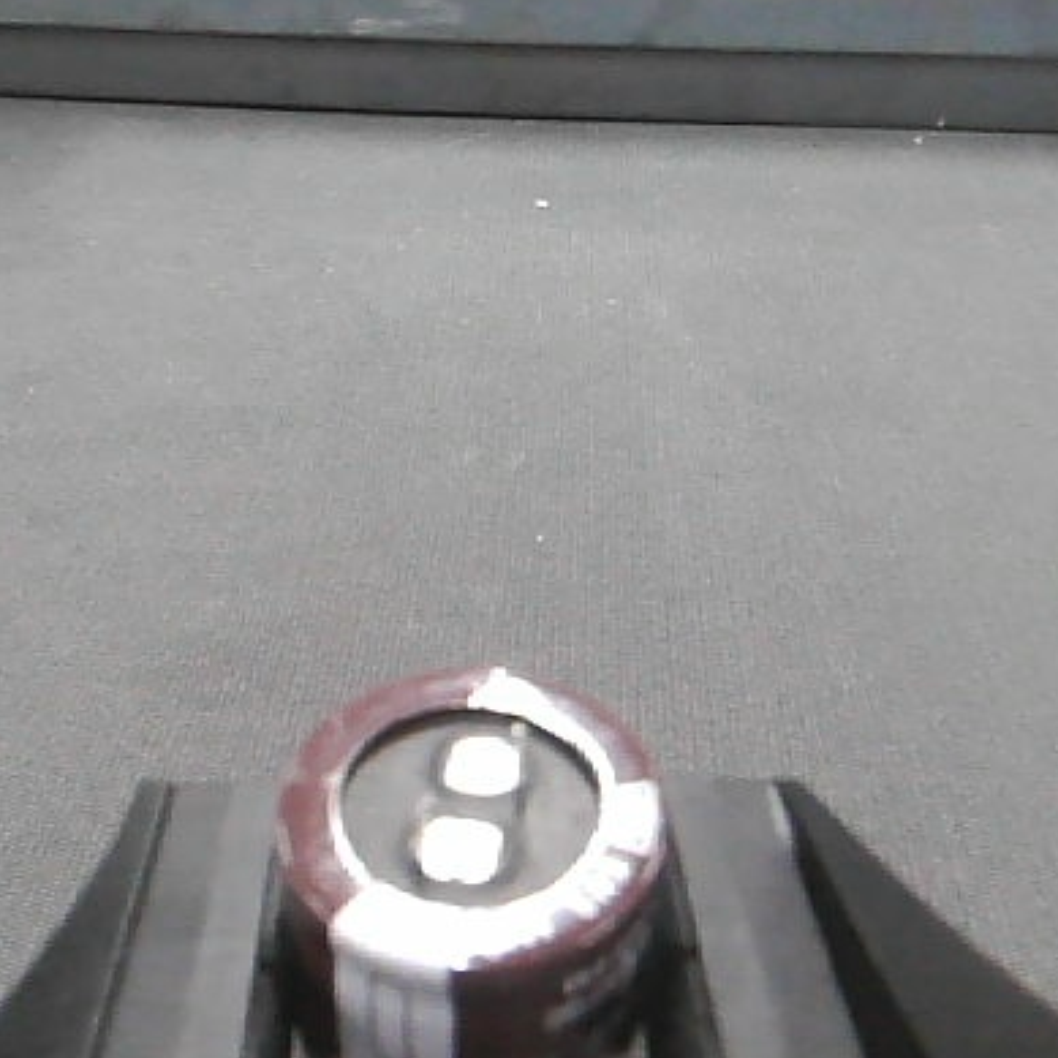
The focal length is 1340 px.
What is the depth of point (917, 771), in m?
0.36
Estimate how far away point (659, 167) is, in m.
0.69
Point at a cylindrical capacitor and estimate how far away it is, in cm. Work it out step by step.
Position in the image: (471, 817)
Opposite edges: (289, 939), (648, 939)
Apparent span = 648 − 289 = 359 px
Actual span ≈ 2.5 cm
Distance from the camera = focal length × actual span / apparent span = 1340 × 2.5 / 359 = 9.3 cm
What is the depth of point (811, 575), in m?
0.43
